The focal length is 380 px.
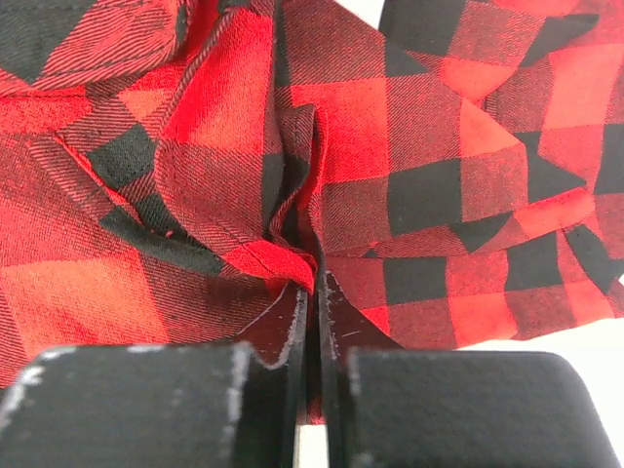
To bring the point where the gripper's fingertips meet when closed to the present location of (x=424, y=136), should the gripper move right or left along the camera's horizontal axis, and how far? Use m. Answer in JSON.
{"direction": "right", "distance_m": 0.046}

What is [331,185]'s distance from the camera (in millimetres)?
153

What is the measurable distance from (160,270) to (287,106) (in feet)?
0.236

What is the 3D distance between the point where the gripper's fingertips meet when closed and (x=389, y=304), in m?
0.049

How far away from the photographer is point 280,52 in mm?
136

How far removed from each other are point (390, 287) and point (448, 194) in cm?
4.9

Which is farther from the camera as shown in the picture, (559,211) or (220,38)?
(559,211)

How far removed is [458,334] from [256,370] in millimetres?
170

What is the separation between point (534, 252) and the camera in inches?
8.05

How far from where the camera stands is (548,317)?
20.1 centimetres

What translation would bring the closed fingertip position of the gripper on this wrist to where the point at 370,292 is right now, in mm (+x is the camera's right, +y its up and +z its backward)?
(26, -12, -25)

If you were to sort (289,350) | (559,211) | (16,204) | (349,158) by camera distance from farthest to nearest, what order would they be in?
(559,211)
(349,158)
(16,204)
(289,350)

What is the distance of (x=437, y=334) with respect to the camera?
18.5 cm

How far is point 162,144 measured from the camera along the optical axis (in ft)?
0.377

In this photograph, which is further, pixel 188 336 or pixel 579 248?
pixel 579 248

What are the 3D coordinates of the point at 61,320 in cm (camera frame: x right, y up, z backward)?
(-8.3, -3.0, -12.4)

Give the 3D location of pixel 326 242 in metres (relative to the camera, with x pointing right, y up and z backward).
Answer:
(0.004, -0.005, -0.160)

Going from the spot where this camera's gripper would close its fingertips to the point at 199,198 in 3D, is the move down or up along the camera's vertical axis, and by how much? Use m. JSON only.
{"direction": "up", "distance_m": 0.026}

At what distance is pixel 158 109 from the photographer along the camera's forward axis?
12.1 centimetres

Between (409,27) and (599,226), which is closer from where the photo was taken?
(409,27)

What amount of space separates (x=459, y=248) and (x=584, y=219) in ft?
0.270

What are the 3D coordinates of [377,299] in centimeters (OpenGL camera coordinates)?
(2.8, -3.2, -17.6)

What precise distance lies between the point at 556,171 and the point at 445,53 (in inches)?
3.18

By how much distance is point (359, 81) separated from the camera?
144mm

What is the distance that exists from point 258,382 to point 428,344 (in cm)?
15.7

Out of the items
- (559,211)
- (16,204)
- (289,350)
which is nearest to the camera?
(289,350)

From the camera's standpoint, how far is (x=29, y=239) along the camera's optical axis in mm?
118
